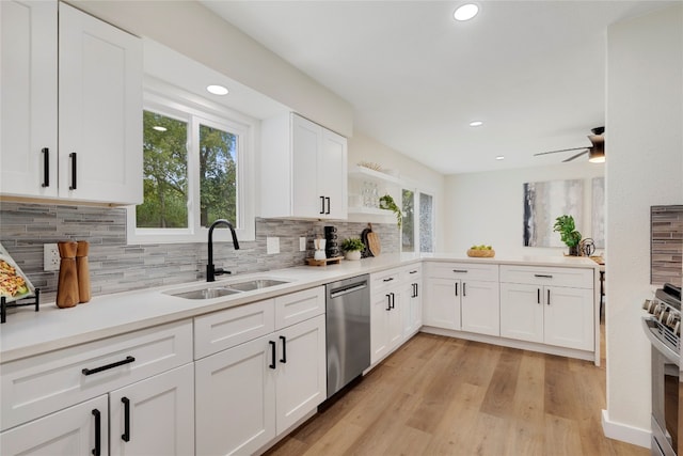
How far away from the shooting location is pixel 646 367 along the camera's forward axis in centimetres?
185

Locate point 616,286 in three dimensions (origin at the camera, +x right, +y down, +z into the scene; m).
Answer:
(1.63, 0.35, 1.92)

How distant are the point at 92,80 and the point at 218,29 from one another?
2.57 ft

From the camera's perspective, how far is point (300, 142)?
254 centimetres

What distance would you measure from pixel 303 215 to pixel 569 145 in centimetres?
436

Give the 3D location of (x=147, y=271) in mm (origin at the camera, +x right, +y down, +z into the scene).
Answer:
(-1103, 249, 1837)

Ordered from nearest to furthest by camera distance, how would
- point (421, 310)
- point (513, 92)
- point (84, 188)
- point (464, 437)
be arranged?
point (84, 188), point (464, 437), point (513, 92), point (421, 310)

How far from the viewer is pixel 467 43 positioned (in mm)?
2131

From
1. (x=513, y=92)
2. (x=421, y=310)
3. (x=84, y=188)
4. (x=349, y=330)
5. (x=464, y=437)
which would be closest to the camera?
(x=84, y=188)

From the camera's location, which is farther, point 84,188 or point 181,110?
point 181,110

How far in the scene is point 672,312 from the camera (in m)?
1.33

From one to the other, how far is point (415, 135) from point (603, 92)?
1.90 metres

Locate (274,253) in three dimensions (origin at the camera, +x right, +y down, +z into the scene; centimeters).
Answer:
(-56, 22, 272)

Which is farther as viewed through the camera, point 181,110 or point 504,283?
point 504,283

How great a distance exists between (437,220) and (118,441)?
6.48 metres

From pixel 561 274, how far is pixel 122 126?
11.9 feet

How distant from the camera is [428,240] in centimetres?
658

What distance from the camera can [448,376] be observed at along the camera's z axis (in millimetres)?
2721

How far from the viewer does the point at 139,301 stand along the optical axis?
150 cm

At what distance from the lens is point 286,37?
2.07 m

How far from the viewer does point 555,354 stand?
317 cm

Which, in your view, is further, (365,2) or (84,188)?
(365,2)

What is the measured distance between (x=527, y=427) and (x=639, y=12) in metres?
2.55
